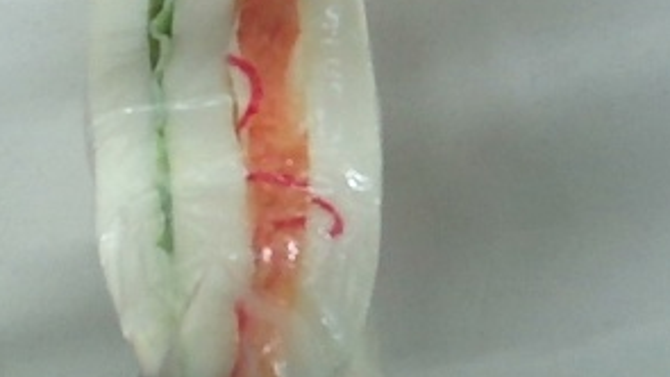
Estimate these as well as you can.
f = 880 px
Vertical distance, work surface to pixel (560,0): 0.0 cm
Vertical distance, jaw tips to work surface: 9.1 cm
